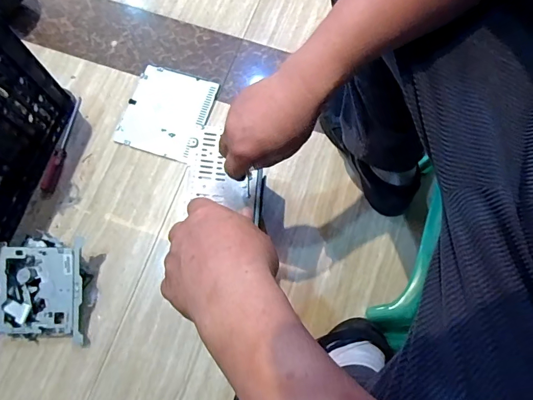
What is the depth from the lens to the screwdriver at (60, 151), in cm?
73.0
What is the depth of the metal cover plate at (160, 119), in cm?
75.6
